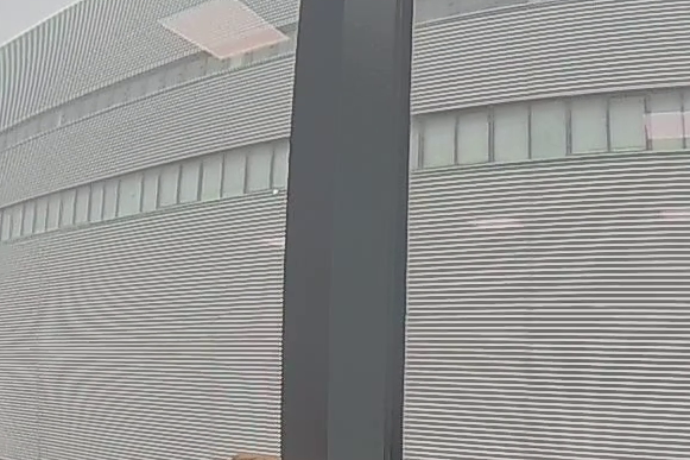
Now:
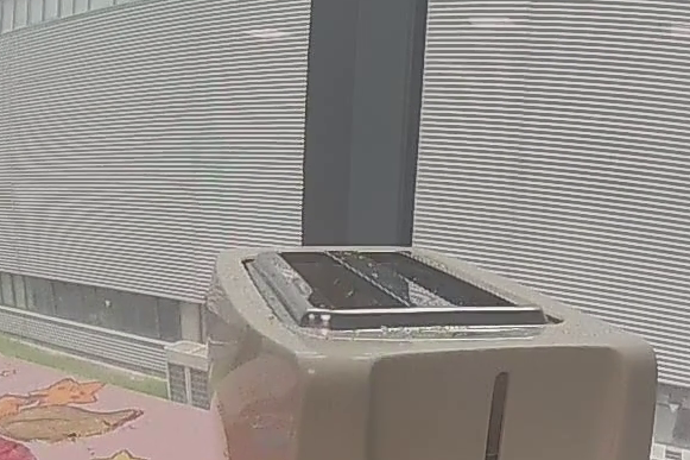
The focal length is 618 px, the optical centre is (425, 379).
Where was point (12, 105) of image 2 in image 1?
[13, 307]
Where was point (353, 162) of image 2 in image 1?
[332, 375]
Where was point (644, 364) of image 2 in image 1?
out of view
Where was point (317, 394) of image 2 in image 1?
out of view
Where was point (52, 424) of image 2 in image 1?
out of view
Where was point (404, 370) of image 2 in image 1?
out of view
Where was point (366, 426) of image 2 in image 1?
out of view
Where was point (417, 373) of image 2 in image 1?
out of view
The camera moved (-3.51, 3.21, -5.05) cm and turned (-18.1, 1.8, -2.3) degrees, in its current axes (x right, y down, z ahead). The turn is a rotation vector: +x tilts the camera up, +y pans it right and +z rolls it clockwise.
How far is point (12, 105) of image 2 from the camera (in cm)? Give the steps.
In image 1: (13, 307)
Lens distortion: too large to triangulate
Depth by eye ≈ 104.6 cm
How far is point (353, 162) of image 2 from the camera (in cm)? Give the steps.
In image 1: (332, 375)
Lens distortion: too large to triangulate
Depth by eye ≈ 69.4 cm
